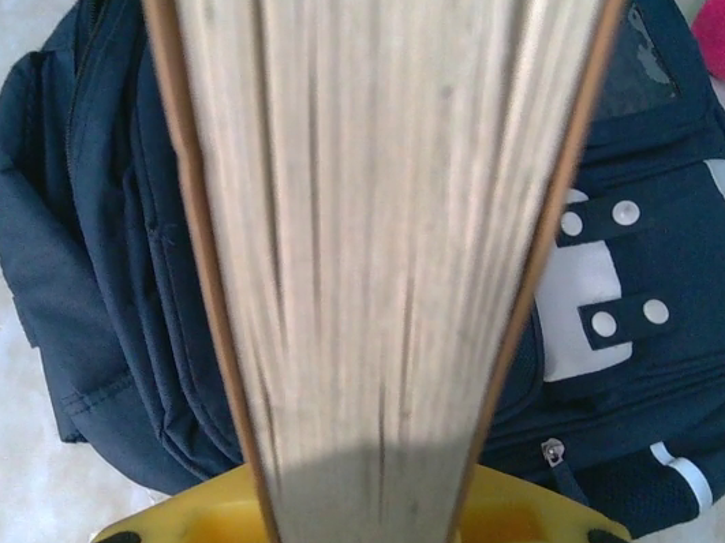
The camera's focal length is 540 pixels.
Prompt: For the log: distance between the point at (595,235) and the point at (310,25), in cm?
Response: 30.6 centimeters

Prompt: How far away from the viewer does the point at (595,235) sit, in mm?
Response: 315 millimeters

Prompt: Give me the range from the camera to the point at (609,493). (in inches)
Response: 11.0 inches

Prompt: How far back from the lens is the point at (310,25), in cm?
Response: 4.3 centimeters

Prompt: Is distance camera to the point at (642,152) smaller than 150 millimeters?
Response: no

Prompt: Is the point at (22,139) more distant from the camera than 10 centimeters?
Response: yes

